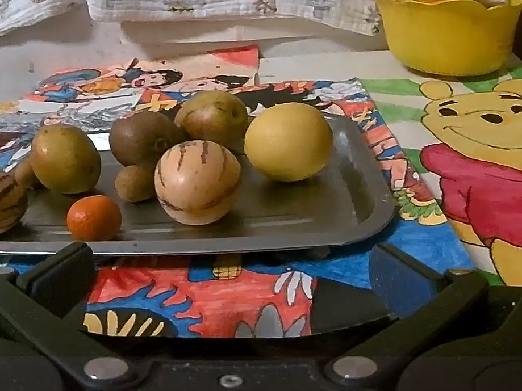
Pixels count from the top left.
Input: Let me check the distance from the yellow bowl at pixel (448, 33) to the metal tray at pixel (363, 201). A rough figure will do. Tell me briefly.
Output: Straight line: 28 cm.
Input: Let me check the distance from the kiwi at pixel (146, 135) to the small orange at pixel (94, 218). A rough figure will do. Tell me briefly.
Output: Straight line: 10 cm.
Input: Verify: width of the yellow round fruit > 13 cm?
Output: No.
